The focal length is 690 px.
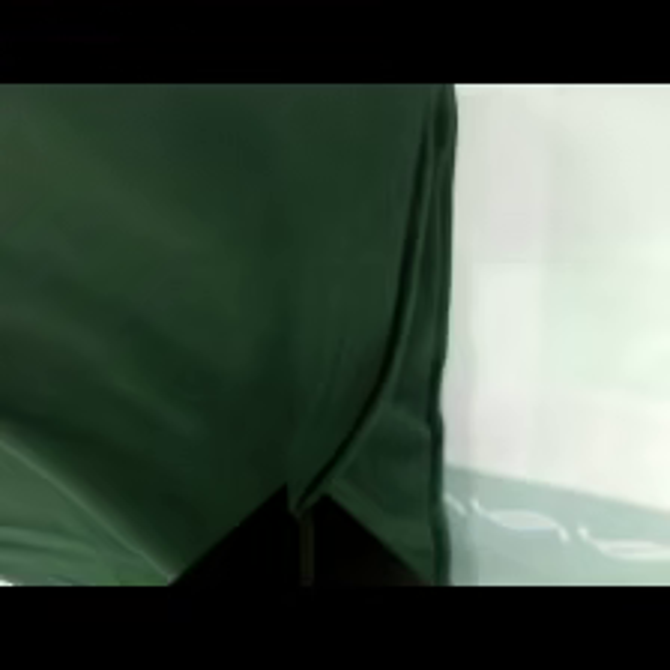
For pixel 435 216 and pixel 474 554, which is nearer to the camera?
pixel 435 216

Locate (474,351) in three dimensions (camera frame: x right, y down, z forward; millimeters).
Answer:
(59, -7, 223)

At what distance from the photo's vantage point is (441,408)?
0.24 meters

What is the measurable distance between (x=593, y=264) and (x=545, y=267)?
0.041 feet

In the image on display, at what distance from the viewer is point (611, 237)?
181mm

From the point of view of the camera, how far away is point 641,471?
0.715 feet

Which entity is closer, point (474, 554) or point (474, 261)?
point (474, 261)

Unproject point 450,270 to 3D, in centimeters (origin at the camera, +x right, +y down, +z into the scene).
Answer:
(4.8, -3.1, 20.9)

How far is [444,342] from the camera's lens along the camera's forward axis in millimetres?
223

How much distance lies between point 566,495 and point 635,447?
33 mm

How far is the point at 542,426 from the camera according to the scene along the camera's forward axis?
227mm

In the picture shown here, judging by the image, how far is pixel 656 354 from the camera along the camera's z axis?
19.4 centimetres

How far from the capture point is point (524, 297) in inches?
7.99

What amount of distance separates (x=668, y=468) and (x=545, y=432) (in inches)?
1.44

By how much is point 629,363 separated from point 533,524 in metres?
0.08

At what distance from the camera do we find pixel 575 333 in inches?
7.96

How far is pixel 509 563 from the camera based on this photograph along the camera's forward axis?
0.27m

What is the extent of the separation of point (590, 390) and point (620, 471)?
32 mm

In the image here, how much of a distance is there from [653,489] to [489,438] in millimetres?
53

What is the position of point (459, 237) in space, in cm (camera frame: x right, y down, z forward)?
(4.9, -4.0, 20.1)
